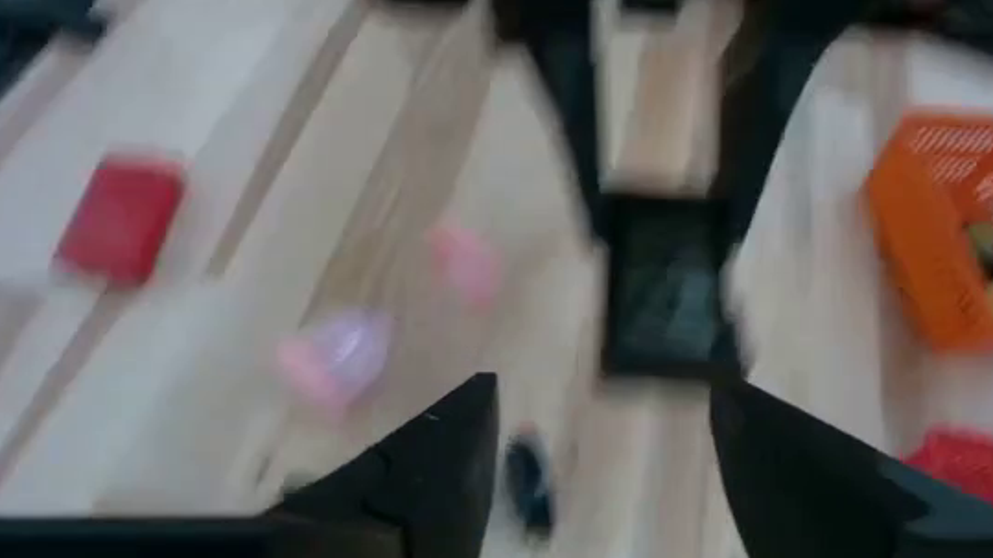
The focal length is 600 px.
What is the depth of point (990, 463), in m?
0.284
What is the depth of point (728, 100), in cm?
17.6
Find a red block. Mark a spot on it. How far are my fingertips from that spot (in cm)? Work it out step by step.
Where the fingertips would meet: at (607, 397), depth ≈ 10.9 cm
Red block: at (113, 240), depth ≈ 26.6 cm
Forward = object depth − fingertip depth = 26.6 − 10.9 = 15.7 cm
Right of the fingertips ≈ -20.7 cm
Down from the fingertips ≈ -4.3 cm
Total distance = √(forward² + right² + down²) = √(15.7² + (-20.7)² + (-4.3)²) = 26.3 cm
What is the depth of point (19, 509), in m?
0.230
